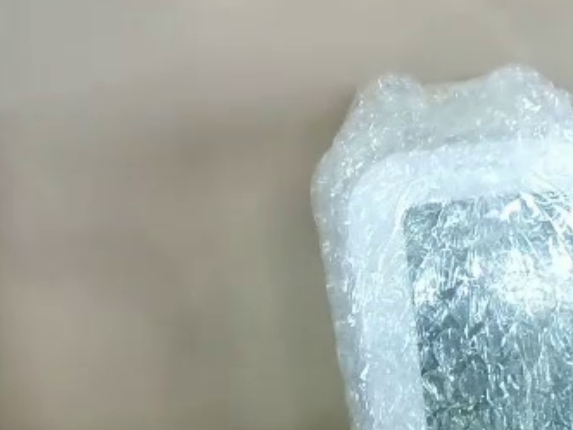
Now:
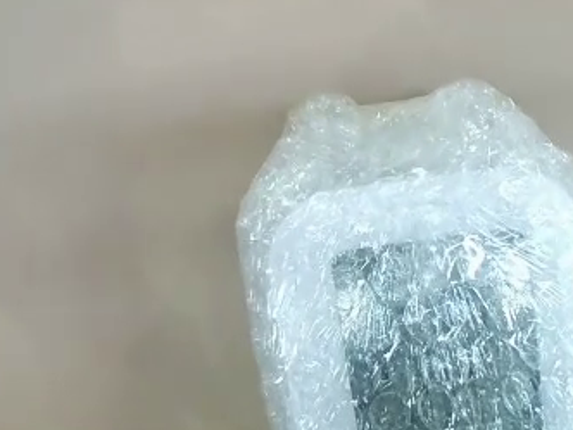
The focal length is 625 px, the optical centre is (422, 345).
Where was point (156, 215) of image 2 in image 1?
[222, 180]
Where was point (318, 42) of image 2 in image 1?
[375, 30]
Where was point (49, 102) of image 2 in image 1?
[119, 76]
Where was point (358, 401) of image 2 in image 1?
[422, 337]
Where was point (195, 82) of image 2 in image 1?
[262, 61]
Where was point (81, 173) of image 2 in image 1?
[151, 141]
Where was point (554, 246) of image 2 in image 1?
out of view
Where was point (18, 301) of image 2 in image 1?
[82, 260]
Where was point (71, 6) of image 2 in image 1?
out of view
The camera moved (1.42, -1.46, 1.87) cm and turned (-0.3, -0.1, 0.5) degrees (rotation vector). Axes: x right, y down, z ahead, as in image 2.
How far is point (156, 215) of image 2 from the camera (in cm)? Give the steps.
Match in image 1: (222, 180)
Lens distortion: too large to triangulate
Estimated depth ≈ 16.9 cm
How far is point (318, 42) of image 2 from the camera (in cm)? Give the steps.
Match in image 1: (375, 30)
Lens distortion: too large to triangulate
Estimated depth ≈ 16.2 cm
